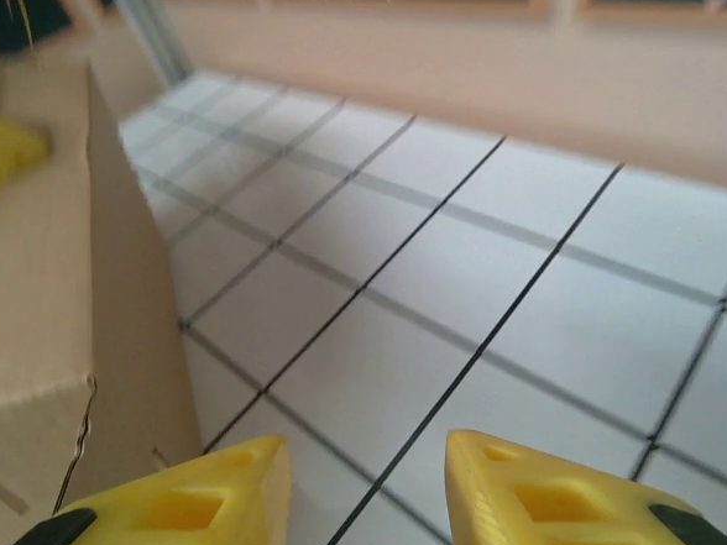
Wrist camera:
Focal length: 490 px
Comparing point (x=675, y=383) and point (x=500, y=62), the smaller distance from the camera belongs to point (x=675, y=383).
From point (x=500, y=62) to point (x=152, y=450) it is 376 millimetres.
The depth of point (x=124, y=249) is 253 millimetres.
